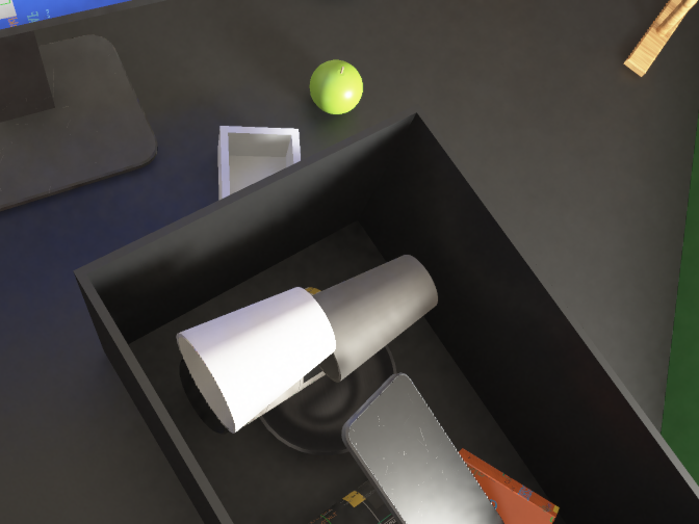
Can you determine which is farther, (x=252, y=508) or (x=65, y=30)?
(x=65, y=30)

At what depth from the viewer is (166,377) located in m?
0.686

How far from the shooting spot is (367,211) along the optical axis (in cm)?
75.9

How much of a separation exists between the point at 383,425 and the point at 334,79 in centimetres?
42.0

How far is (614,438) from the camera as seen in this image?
57.7 centimetres

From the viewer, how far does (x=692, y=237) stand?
108.2 centimetres

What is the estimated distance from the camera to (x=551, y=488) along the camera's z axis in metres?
0.707

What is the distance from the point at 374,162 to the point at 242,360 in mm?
241

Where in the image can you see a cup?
(256, 354)

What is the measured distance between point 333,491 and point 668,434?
20.62 inches

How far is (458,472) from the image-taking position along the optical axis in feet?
1.788

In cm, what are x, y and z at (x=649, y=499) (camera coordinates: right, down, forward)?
(24.2, 19.2, 57.6)

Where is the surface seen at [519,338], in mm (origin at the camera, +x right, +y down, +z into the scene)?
(148, 67, 625)

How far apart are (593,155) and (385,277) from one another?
0.444 metres

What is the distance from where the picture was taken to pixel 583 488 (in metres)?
0.656

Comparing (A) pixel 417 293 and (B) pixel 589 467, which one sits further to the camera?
(B) pixel 589 467

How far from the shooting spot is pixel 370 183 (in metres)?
0.695

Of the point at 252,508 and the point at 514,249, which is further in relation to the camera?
the point at 252,508
